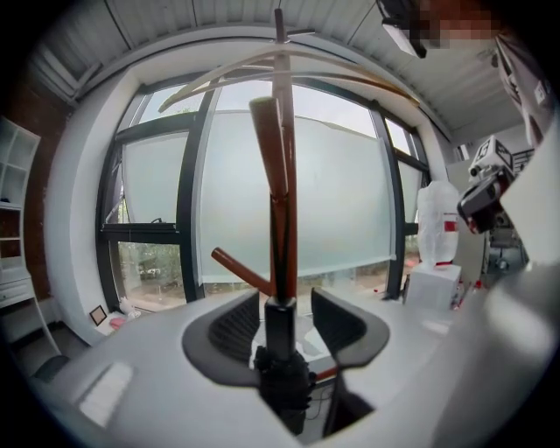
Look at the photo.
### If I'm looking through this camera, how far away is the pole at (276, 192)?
13.1 centimetres.

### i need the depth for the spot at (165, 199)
82.3 centimetres.

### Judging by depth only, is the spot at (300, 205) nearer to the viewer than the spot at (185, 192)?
No.

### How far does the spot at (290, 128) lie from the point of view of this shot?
15.0 centimetres.

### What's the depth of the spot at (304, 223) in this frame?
91.2 centimetres.

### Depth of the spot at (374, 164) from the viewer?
106.7 centimetres.

